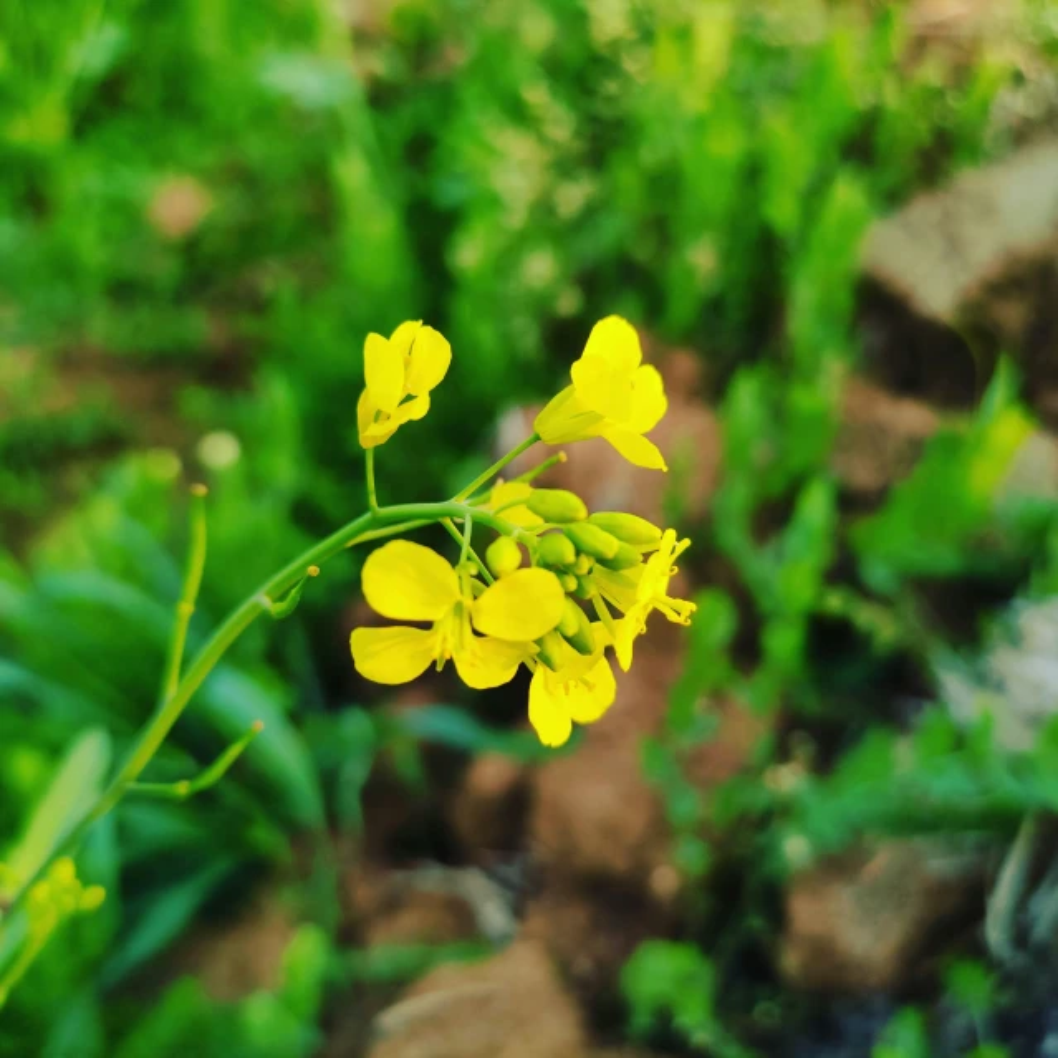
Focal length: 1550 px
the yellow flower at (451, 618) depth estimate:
12.6 centimeters
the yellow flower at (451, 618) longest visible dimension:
1.6 centimeters
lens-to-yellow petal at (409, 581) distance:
12.3 centimeters
